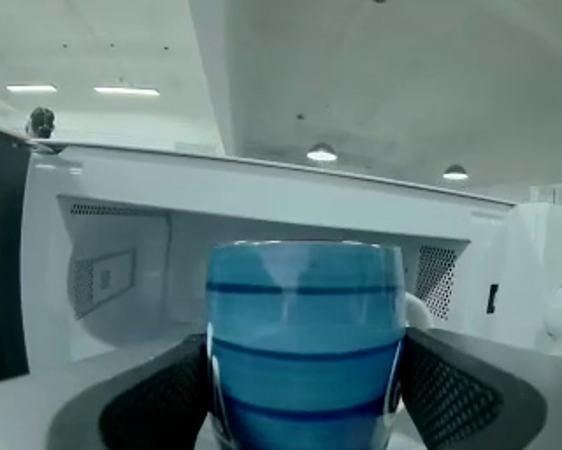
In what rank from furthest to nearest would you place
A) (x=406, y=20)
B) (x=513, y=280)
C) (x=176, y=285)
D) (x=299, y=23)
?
(x=299, y=23), (x=406, y=20), (x=176, y=285), (x=513, y=280)

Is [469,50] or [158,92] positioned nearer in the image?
[469,50]

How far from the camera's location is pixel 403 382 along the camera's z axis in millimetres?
88

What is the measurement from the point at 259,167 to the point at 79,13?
445.8 centimetres

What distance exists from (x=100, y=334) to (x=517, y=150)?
6.01 metres

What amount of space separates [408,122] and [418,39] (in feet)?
5.92

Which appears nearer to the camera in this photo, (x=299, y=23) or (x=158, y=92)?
(x=299, y=23)

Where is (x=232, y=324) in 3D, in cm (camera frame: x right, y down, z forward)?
(-1.4, 2.9, 7.7)

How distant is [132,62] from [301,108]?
2902 mm

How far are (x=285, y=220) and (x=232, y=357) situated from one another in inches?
3.46

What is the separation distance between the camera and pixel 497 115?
3255 mm

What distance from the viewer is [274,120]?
4.68m

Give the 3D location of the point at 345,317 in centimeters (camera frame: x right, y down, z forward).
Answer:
(1.8, 2.6, 7.1)

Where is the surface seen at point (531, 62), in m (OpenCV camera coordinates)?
(3.061, -1.971, 2.135)

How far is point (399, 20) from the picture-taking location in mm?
2204

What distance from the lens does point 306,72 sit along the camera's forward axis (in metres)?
3.31

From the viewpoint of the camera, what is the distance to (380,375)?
7.6 cm

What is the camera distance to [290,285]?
7.2 cm

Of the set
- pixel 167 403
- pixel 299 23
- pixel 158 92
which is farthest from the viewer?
pixel 158 92

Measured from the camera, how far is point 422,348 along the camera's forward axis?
0.08 meters

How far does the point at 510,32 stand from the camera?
188.9 centimetres

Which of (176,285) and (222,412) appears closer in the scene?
(222,412)

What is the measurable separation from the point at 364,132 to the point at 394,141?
658mm
